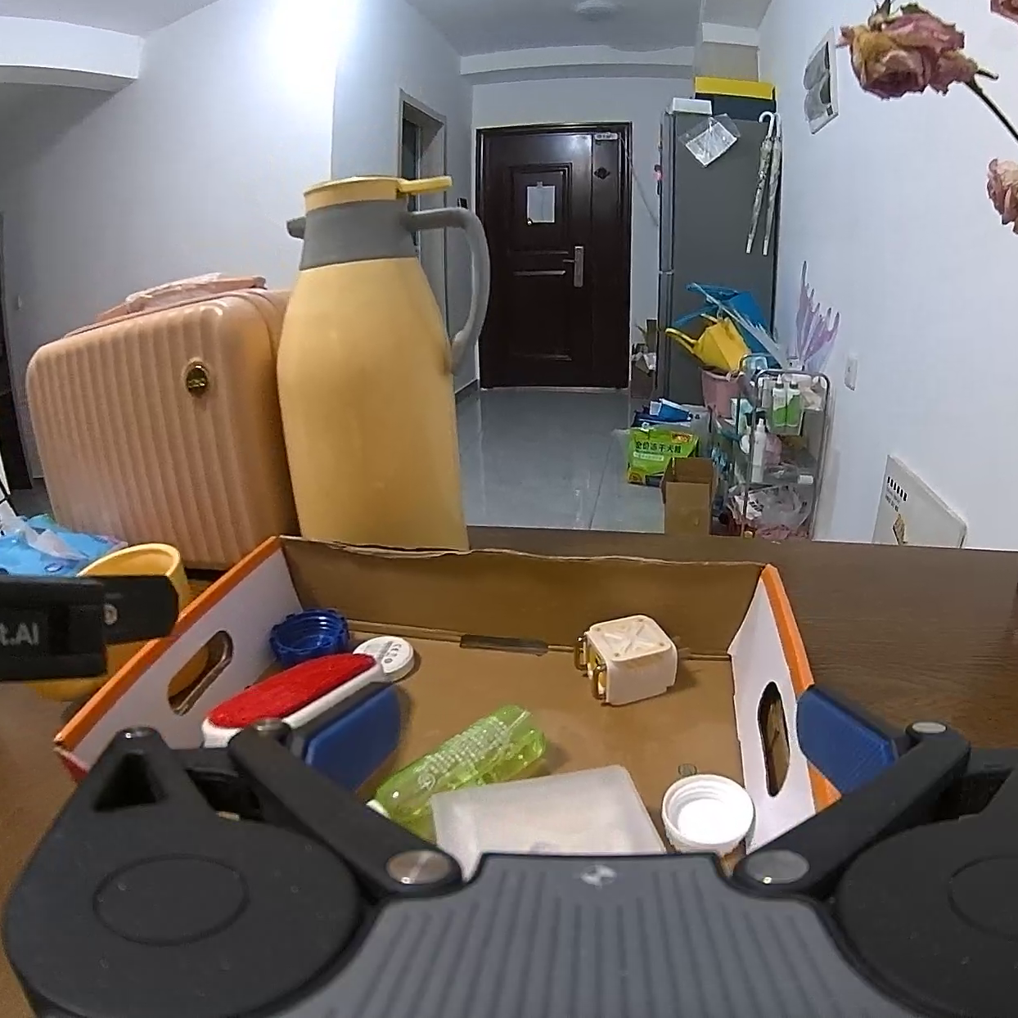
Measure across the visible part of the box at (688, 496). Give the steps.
Real size ≈ 17.3 cm
Edge pixels: (663, 496), (713, 496)
Apparent size = 713 − 663 = 50 px
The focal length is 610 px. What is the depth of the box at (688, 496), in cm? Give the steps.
Distance from the camera = focal length × real size / apparent size = 610 × 17.3 / 50 = 211.1 cm
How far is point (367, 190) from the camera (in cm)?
35.1
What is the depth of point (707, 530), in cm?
210.9
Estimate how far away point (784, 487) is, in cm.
201.9
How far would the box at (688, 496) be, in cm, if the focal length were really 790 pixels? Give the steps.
Distance from the camera = focal length × real size / apparent size = 790 × 17.3 / 50 = 273.3 cm
